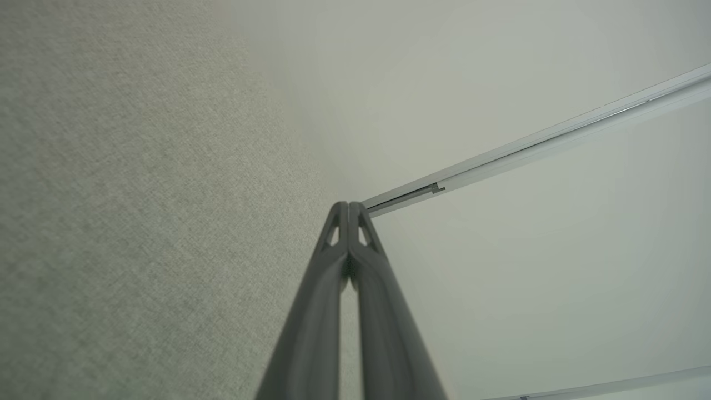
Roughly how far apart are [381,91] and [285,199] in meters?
0.471

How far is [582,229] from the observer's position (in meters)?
0.738

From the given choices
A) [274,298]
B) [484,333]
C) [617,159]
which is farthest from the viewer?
[484,333]

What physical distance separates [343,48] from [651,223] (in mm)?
933

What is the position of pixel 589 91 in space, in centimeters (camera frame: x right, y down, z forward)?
(52.7, -22.3, 59.2)

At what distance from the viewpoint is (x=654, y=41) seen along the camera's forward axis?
0.529 metres

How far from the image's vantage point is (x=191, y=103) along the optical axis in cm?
22.1

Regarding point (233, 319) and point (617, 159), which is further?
point (617, 159)

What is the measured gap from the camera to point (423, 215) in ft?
2.612

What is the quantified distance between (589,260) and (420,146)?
24.23 inches

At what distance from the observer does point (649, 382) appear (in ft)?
3.051

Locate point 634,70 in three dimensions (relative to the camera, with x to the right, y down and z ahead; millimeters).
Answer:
(609, -262, 559)

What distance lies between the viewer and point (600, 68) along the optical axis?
1.865 feet

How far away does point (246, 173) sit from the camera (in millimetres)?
246

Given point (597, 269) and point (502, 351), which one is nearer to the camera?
point (597, 269)

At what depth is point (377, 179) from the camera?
2.511ft

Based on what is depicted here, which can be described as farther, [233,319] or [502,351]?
[502,351]

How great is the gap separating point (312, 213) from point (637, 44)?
29.90 inches

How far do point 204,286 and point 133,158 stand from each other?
90 mm

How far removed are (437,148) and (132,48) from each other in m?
0.634

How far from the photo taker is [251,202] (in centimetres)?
23.7

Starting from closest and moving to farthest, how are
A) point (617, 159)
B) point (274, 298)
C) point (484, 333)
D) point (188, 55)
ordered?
point (274, 298) < point (188, 55) < point (617, 159) < point (484, 333)

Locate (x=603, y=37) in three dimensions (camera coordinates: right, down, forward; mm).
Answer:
(522, -322, 543)
